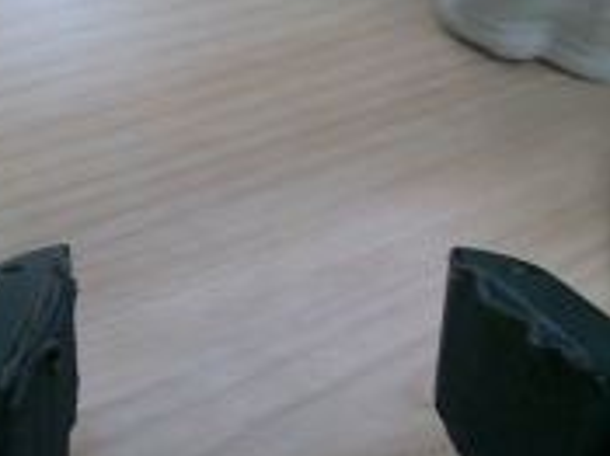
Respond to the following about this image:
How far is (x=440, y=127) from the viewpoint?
16.8 centimetres

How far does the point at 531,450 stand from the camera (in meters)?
0.081

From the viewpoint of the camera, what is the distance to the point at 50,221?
13.5 cm

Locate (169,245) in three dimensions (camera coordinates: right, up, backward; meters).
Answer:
(-0.025, -0.003, -0.138)

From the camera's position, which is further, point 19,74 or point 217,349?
point 19,74

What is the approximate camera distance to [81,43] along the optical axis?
6.36 inches

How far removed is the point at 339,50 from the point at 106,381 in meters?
0.094

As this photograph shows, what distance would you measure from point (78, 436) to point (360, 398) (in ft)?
0.156

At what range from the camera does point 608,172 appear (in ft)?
0.558

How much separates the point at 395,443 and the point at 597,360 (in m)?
0.057

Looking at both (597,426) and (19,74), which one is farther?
(19,74)

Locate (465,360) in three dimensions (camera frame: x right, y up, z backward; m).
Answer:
(0.019, -0.016, -0.096)

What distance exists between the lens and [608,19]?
17.1 centimetres

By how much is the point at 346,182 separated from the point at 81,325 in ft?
0.197

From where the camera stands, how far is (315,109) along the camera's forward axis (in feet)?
0.538

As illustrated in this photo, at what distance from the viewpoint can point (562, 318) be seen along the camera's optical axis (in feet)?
0.274

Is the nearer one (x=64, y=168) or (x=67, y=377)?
(x=67, y=377)

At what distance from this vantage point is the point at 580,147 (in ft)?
0.567

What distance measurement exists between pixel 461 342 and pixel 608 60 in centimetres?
10.7

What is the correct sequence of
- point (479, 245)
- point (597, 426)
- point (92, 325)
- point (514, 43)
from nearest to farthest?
point (597, 426)
point (92, 325)
point (479, 245)
point (514, 43)

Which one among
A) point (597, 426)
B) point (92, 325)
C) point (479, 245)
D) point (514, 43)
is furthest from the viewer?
point (514, 43)

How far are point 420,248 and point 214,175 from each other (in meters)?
0.042

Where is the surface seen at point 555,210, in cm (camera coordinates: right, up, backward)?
(4.9, 0.3, -16.2)
